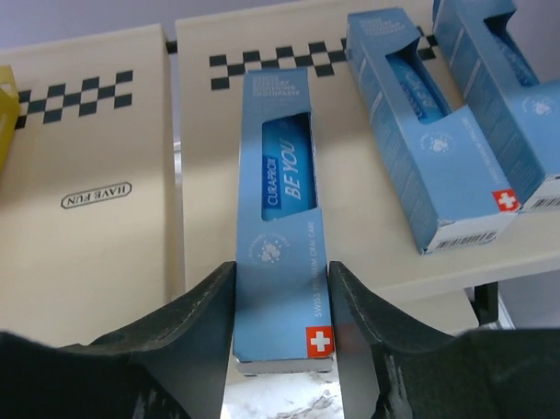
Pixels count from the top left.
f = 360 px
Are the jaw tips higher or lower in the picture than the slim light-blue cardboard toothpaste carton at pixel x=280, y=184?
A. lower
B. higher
A
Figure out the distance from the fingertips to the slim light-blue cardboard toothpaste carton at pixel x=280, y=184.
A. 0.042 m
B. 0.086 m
A
